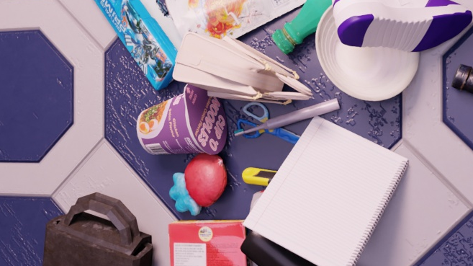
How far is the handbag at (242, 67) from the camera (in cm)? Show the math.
Edge pixels: (174, 65), (312, 92)
Actual size across the view ≈ 22.7 cm
Size in the image = √((312 - 174)² + (92 - 65)²) = 141 px
Focal length ≈ 660 px
Distance = focal length × actual size / size in the image = 660 × 22.7 / 141 = 106.3 cm
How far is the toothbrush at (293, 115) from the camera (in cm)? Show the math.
Edge pixels: (234, 135), (339, 103)
Actual size across the view ≈ 18.7 cm
Size in the image = √((339 - 234)² + (135 - 103)²) = 110 px
Distance = focal length × actual size / size in the image = 660 × 18.7 / 110 = 112.2 cm
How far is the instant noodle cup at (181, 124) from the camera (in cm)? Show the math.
Edge pixels: (136, 121), (226, 121)
Actual size across the view ≈ 15.6 cm
Size in the image = 226 - 136 = 90 px
Distance = focal length × actual size / size in the image = 660 × 15.6 / 90 = 114.4 cm
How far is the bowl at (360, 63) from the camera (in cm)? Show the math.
Edge pixels: (315, 33), (410, 83)
Actual size across the view ≈ 17.4 cm
Size in the image = √((410 - 315)² + (83 - 33)²) = 107 px
Distance = focal length × actual size / size in the image = 660 × 17.4 / 107 = 107.3 cm
